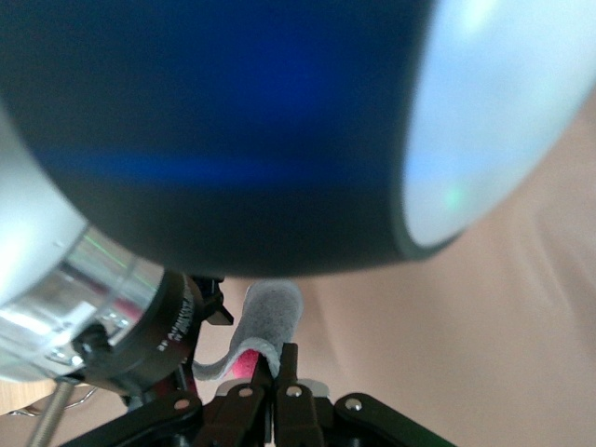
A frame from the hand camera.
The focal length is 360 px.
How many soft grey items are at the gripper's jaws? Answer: One
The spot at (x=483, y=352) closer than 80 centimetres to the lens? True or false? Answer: True
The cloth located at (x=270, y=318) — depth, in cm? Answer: 17.2 centimetres
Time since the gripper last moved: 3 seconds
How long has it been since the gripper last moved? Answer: 3 seconds
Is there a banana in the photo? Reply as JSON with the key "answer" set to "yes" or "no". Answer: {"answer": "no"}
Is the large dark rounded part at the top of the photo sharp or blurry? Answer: Blurry
